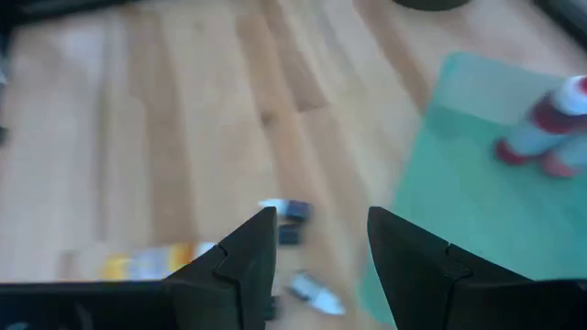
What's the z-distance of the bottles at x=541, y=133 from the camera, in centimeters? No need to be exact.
25

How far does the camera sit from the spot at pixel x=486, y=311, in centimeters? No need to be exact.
5

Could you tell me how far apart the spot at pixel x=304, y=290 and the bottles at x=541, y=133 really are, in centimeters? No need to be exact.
24

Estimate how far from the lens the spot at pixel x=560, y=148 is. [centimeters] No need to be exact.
27

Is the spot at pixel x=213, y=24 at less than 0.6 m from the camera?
yes

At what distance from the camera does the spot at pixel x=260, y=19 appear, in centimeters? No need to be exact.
43

